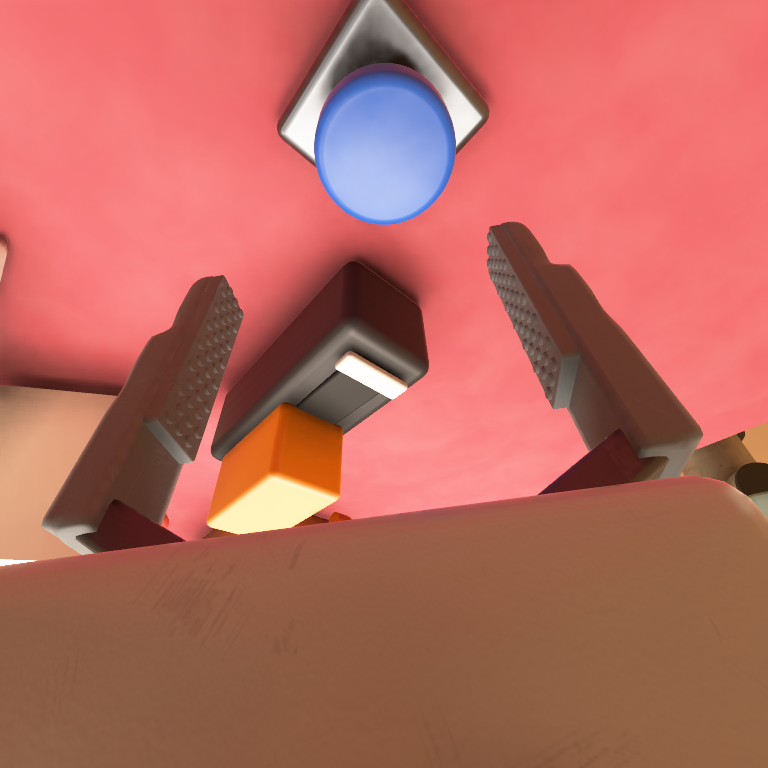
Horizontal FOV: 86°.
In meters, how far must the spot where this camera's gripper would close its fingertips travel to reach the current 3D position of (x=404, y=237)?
0.108

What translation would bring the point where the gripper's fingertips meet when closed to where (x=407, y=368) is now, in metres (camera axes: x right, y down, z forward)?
(0.020, 0.027, 0.088)

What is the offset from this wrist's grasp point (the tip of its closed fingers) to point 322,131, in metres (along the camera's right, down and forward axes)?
(-0.013, -0.052, 0.012)

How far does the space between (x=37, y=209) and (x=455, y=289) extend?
22.6 cm

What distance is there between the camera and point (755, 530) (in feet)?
0.120

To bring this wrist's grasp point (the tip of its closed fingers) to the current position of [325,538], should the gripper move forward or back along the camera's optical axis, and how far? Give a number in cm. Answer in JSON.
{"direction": "back", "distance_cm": 8.7}

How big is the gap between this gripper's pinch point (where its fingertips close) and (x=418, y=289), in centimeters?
12.8

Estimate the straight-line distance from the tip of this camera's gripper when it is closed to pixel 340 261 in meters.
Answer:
0.113

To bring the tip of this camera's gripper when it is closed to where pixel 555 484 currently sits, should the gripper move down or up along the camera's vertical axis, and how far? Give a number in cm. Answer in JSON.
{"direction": "down", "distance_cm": 5.0}

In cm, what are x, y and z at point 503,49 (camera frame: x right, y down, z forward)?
(4.8, -13.5, 16.6)

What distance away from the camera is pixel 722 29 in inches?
6.43

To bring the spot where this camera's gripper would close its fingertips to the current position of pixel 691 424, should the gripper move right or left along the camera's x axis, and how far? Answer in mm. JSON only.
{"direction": "right", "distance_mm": 55}

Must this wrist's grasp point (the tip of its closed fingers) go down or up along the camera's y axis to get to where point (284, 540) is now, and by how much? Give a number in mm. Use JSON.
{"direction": "down", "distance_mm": 51}

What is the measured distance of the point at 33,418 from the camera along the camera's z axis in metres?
0.276

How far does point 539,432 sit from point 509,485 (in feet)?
0.329

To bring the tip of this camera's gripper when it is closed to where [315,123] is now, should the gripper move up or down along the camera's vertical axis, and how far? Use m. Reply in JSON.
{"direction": "up", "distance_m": 0.075}

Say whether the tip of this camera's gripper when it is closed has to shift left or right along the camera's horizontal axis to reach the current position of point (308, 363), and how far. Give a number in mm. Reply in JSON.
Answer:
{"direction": "left", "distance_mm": 31}

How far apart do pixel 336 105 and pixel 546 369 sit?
113mm

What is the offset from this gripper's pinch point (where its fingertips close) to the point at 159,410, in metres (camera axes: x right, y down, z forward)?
(-0.039, 0.040, -0.044)

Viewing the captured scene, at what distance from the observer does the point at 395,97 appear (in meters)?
0.135
